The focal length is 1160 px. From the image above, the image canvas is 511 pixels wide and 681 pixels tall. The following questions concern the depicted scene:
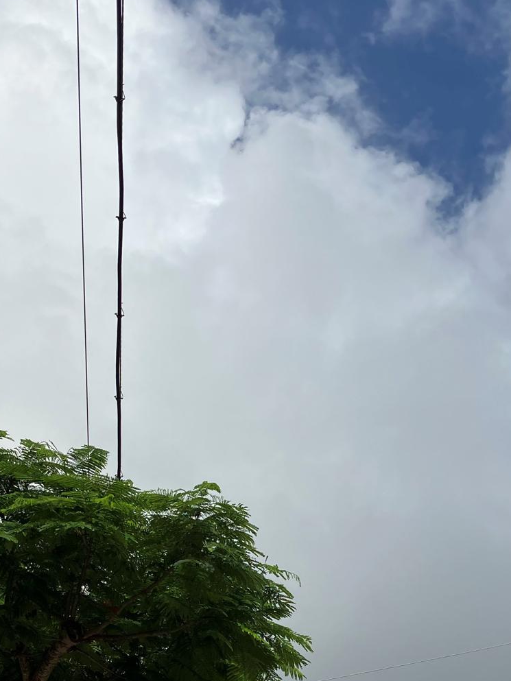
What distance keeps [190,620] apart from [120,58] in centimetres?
407

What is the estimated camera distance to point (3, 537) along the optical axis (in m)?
7.78

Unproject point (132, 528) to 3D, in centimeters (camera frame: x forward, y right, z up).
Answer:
(822, -88, -135)

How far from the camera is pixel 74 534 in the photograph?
8.06 m

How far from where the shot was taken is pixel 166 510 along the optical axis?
842cm

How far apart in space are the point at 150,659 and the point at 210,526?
1.23 metres

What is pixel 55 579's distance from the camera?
8.23 m

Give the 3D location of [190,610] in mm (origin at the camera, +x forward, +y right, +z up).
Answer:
(8218, -475, -1952)

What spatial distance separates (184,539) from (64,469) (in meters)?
1.36

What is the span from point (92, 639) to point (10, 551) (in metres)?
1.04

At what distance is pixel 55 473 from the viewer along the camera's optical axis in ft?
29.2

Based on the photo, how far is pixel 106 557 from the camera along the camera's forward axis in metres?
8.22

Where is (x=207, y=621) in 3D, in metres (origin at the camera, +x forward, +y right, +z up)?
(8.30, -0.35, -2.05)

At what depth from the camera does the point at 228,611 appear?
8264 millimetres

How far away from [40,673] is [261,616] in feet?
5.65

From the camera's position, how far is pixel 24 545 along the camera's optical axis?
315 inches

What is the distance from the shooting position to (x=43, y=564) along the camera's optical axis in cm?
816

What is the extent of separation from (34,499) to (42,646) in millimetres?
1223
